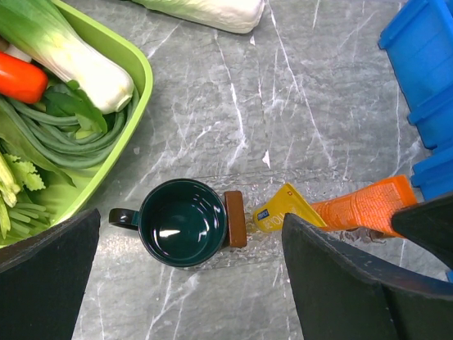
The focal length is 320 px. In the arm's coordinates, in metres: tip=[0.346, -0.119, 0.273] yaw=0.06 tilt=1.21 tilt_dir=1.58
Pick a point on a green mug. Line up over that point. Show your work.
Green mug: pixel (181, 219)
Where the gripper would land: (172, 257)
Error right in the picture ~ 0.010 m
Error up in the picture ~ 0.049 m
Picture right, in the arm's axes = (cos(yaw), sin(yaw)) = (cos(0.06), sin(0.06)) = (0.998, 0.060)
Picture up, in the arm's axes = (-sin(yaw), cos(yaw)) = (-0.060, 0.998)
Move = error right * picture right + error up * picture up = 0.010 * (0.998, 0.060) + 0.049 * (-0.060, 0.998) = (0.007, 0.050) m
Target = tip + move = (0.346, -0.119) + (0.007, 0.050) = (0.353, -0.069) m
Distance to move = sqrt(0.007**2 + 0.050**2) = 0.050 m
Lined up before the move (within 0.02 m)? 0.050 >= 0.02, so no
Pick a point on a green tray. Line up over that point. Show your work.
Green tray: pixel (62, 199)
Where the gripper would land: (172, 257)
Error right in the picture ~ -0.137 m
Error up in the picture ~ 0.070 m
Picture right, in the arm's axes = (cos(yaw), sin(yaw)) = (cos(0.06), sin(0.06)) = (0.998, 0.060)
Picture up, in the arm's axes = (-sin(yaw), cos(yaw)) = (-0.060, 0.998)
Move = error right * picture right + error up * picture up = -0.137 * (0.998, 0.060) + 0.070 * (-0.060, 0.998) = (-0.141, 0.062) m
Target = tip + move = (0.346, -0.119) + (-0.141, 0.062) = (0.205, -0.057) m
Distance to move = sqrt((-0.141)**2 + 0.062**2) = 0.154 m
Lined up before the move (within 0.02 m)? 0.154 >= 0.02, so no
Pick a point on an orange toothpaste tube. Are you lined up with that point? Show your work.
Orange toothpaste tube: pixel (369, 207)
Where the gripper would land: (172, 257)
Error right in the picture ~ 0.138 m
Error up in the picture ~ 0.028 m
Picture right, in the arm's axes = (cos(yaw), sin(yaw)) = (cos(0.06), sin(0.06)) = (0.998, 0.060)
Picture up, in the arm's axes = (-sin(yaw), cos(yaw)) = (-0.060, 0.998)
Move = error right * picture right + error up * picture up = 0.138 * (0.998, 0.060) + 0.028 * (-0.060, 0.998) = (0.136, 0.036) m
Target = tip + move = (0.346, -0.119) + (0.136, 0.036) = (0.482, -0.083) m
Distance to move = sqrt(0.136**2 + 0.036**2) = 0.141 m
Lined up (within 0.02 m)? 0.141 >= 0.02, so no
